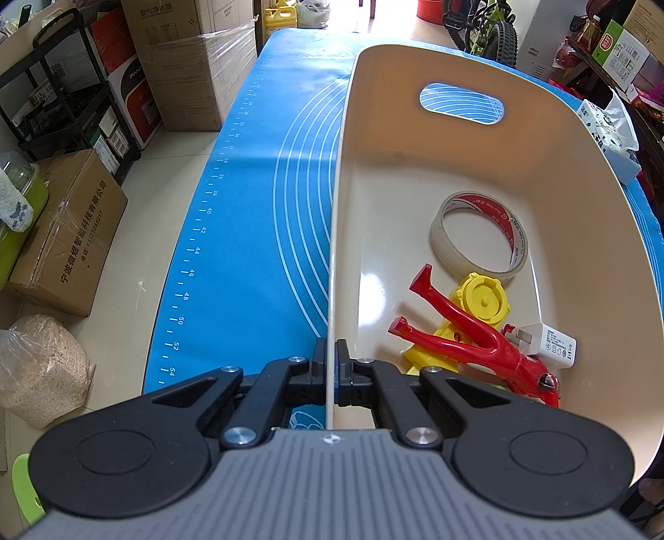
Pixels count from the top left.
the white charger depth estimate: 17.3 cm.
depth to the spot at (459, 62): 19.2 cm.
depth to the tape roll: 25.4 cm.
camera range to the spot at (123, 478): 3.9 cm.
